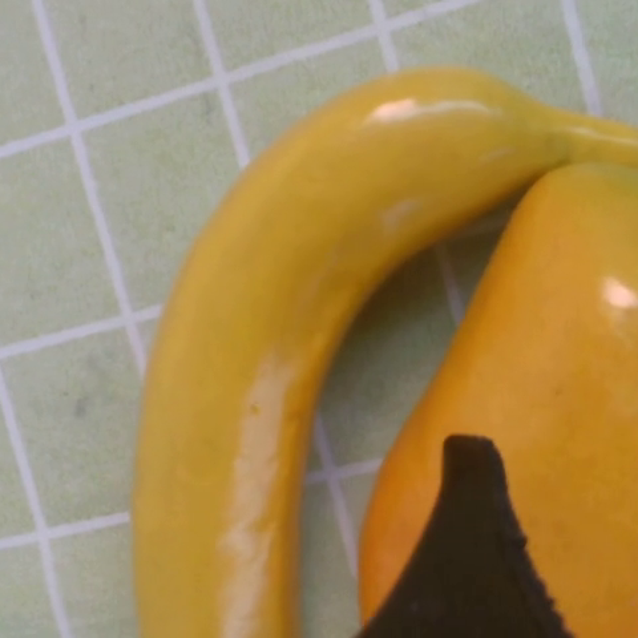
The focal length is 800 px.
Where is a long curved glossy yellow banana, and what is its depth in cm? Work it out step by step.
Pixel: (420, 149)
Endpoints: (135, 566), (525, 95)
Apparent size = √((525 - 135)² + (566 - 95)²) = 612 px
True size ≈ 12.6 cm
Distance from the camera = focal length × true size / apparent size = 800 × 12.6 / 612 = 16.5 cm
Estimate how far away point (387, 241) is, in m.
0.156
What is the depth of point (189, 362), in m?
0.160
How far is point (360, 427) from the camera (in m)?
0.190
